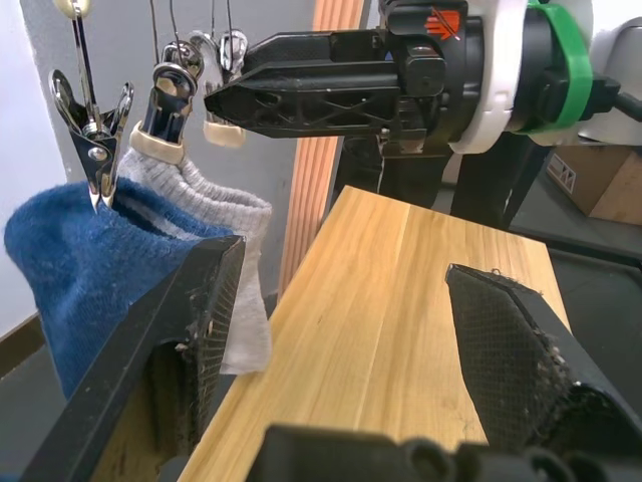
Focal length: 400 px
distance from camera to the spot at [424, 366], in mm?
approx. 362 mm
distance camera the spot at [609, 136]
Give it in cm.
approx. 16.4 cm
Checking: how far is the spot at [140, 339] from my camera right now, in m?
approx. 0.061 m
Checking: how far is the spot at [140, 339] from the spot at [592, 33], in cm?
approx. 18.1 cm
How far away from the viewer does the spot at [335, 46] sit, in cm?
approx. 15.8 cm
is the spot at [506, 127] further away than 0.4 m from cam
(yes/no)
no
